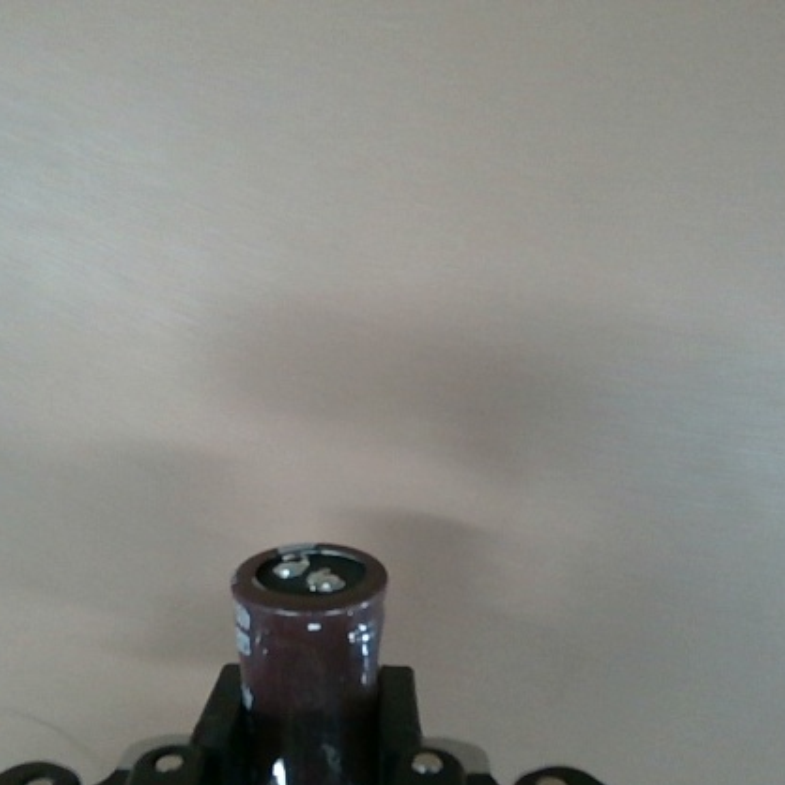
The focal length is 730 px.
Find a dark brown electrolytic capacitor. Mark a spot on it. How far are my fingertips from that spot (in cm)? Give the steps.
Where the fingertips would meet: pixel (315, 733), depth ≈ 16.4 cm
Dark brown electrolytic capacitor: pixel (310, 660), depth ≈ 13.0 cm
Forward = object depth − fingertip depth = 13.0 − 16.4 = -3.4 cm
Right of the fingertips ≈ 0.1 cm
Down from the fingertips ≈ -2.6 cm
Straight-line distance = √(forward² + right² + down²) = √((-3.4)² + 0.1² + (-2.6)²) = 4.3 cm
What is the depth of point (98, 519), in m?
0.205
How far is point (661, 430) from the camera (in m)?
0.205
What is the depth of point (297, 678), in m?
0.131
